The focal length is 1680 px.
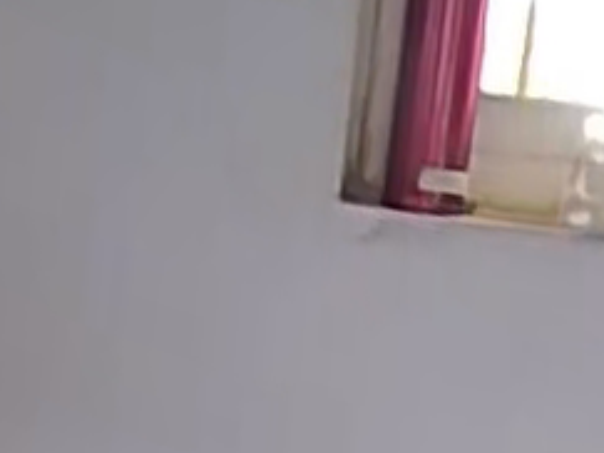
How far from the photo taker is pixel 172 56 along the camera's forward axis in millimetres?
1246

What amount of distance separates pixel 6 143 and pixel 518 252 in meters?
0.52

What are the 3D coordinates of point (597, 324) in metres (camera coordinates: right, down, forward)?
(0.198, 0.066, 1.113)

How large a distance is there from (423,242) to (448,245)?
1.8 centimetres

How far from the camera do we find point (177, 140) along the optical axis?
1.27 m

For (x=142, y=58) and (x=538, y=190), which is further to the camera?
(x=142, y=58)

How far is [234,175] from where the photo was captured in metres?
1.24

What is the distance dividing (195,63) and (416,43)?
0.876ft

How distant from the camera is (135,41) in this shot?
127.7 centimetres

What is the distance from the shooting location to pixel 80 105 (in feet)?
4.43

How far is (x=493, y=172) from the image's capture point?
43.61 inches

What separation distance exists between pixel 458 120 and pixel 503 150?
0.10m

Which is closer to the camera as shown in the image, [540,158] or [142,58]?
[540,158]

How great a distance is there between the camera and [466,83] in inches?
40.44

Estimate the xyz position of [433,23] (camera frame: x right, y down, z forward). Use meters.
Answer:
(0.080, -0.123, 1.019)

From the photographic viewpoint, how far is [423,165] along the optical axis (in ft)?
3.44

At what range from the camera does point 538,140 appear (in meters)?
1.12

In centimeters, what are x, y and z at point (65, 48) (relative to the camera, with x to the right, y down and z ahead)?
(-18.7, -14.1, 134.8)

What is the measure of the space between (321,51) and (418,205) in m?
0.12

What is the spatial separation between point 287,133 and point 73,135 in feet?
0.90
